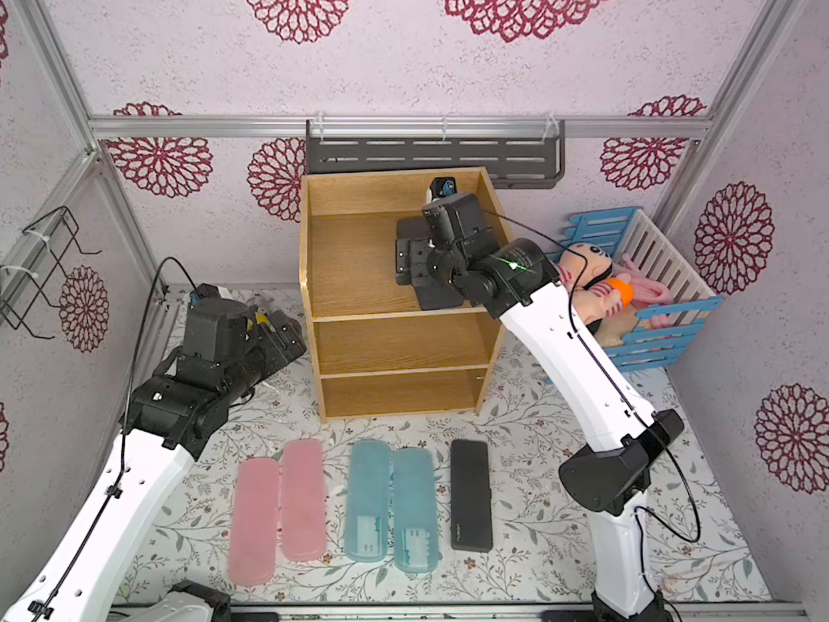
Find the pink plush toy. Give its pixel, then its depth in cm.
(647, 291), 104.7 cm
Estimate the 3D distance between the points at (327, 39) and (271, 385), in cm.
65.7
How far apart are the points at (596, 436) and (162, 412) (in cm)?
43.9
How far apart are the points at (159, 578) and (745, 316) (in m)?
1.122
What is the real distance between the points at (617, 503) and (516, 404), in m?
0.484
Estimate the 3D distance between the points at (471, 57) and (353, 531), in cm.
85.0
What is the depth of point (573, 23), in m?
0.834
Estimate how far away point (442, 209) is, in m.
0.573
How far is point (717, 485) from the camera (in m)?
0.915
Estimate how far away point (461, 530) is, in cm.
83.8
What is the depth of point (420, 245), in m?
0.688
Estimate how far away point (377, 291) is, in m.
0.789
